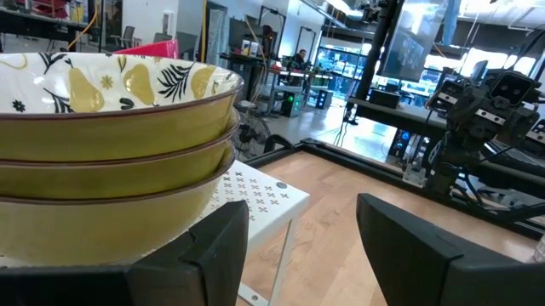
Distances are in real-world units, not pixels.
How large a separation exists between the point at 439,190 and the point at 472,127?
0.766 feet

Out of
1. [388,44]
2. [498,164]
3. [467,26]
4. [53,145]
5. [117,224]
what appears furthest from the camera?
[467,26]

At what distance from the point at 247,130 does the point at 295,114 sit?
2.097 m

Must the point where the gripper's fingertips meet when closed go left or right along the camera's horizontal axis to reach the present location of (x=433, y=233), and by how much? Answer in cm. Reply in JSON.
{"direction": "right", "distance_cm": 3.1}

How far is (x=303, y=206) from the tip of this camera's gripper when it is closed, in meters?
0.126

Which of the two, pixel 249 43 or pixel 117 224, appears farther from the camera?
pixel 249 43

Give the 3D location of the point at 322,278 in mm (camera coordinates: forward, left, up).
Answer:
(340, -59, -152)

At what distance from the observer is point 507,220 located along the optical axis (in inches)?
24.77

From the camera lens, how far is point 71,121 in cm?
7.4

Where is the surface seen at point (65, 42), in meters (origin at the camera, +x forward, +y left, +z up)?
(2.397, 1.838, 0.999)

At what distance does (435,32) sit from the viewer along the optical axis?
1446 mm

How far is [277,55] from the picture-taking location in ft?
15.870

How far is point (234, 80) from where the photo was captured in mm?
140

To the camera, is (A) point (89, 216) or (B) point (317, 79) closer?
(A) point (89, 216)

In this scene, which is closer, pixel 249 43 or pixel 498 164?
pixel 498 164

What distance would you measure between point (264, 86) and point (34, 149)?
505.3 centimetres

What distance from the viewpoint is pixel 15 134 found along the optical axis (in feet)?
0.239

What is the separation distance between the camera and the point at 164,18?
5019 millimetres

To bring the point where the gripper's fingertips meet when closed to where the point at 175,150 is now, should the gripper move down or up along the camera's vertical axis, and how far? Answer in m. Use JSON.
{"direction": "up", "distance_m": 0.021}

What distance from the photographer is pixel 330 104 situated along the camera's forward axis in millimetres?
4909

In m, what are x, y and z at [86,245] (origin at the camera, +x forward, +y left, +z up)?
(0.096, 0.067, -0.032)

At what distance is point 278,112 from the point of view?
4.876m

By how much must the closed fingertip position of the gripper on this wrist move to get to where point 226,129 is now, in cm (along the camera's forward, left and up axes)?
(1.1, 3.1, 3.1)

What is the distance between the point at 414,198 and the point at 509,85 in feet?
0.994

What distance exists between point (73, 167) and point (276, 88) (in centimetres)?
491.2

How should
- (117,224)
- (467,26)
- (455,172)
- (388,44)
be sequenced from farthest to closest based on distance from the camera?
(467,26)
(388,44)
(455,172)
(117,224)

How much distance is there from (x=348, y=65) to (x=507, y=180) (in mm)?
4231
